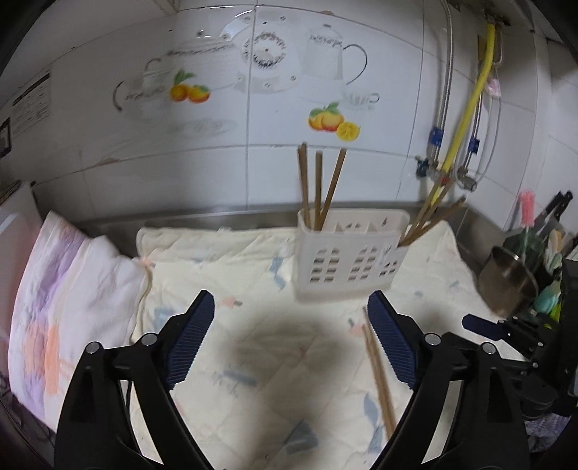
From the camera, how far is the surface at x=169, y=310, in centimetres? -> 30.5
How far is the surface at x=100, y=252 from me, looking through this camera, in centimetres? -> 26.6
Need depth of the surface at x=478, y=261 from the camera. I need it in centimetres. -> 49.2
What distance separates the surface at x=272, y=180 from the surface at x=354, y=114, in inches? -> 7.5
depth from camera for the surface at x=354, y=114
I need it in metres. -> 0.345
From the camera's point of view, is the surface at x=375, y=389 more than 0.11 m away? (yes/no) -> yes
